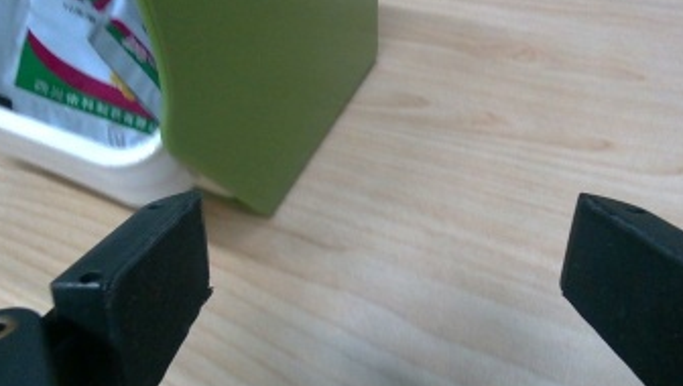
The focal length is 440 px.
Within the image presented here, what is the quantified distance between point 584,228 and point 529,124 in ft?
0.431

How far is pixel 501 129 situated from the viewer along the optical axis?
205 mm

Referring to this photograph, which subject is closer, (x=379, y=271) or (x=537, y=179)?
(x=379, y=271)

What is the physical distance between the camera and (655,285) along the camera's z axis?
0.232 ft

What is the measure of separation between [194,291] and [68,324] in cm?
2.6

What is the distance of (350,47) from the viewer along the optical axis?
0.666 ft

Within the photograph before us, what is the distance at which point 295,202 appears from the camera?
0.184 meters

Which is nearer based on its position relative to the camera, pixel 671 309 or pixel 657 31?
pixel 671 309

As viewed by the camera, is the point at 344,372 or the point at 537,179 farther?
the point at 537,179

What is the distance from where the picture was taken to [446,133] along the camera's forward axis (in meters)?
0.206

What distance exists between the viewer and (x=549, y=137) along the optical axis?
7.88 inches

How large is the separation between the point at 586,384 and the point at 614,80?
16.2 centimetres

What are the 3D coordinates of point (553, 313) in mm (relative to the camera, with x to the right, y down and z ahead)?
(71, 40, 146)

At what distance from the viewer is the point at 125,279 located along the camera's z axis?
6.3cm

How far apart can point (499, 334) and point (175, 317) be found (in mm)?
106

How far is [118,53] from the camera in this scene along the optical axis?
0.133 meters

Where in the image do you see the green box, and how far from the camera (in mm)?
[267,66], 142 mm

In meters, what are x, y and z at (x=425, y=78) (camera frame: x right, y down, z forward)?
(0.045, -0.061, 0.234)
